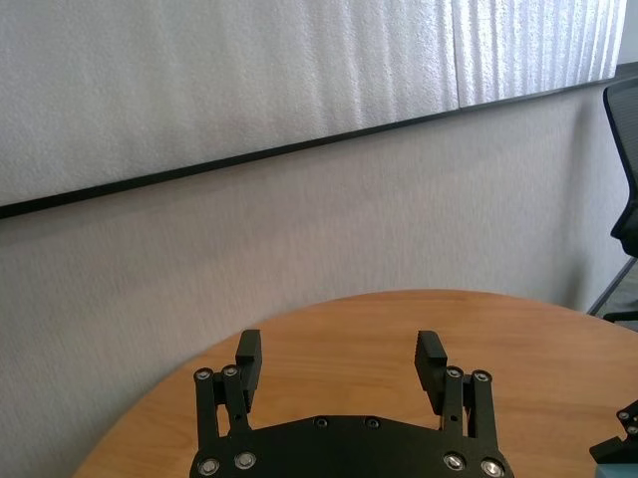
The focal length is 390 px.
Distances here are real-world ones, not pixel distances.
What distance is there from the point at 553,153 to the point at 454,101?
0.656 m

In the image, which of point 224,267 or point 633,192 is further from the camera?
point 633,192

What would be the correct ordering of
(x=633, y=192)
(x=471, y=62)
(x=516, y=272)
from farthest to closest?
(x=633, y=192) → (x=516, y=272) → (x=471, y=62)

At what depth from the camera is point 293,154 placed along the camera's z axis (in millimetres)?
608

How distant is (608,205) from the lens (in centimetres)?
173.4

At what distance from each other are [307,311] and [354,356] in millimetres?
150

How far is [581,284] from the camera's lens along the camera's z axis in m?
1.630

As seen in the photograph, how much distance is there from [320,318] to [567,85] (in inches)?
44.84

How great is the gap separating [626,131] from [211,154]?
1.491 m

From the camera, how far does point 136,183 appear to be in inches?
17.35

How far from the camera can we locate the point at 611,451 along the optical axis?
21.6cm

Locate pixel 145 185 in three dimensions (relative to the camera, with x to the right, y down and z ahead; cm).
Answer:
(-19.5, -6.6, 44.8)

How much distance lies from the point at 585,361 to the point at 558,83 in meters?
1.057

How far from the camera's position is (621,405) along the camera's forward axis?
0.329 meters

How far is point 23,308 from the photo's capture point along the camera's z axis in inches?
15.97

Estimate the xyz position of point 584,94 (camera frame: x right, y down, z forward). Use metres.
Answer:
(0.955, -0.527, 1.369)

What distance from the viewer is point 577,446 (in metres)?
0.300

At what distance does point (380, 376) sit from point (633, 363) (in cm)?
24.2

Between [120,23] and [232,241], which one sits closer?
[120,23]

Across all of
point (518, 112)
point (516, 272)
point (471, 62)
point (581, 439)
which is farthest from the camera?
point (516, 272)

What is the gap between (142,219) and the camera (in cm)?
47.3

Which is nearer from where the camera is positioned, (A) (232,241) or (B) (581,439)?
(B) (581,439)

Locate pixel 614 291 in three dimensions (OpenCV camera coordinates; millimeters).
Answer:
(1470, 236, 1898)
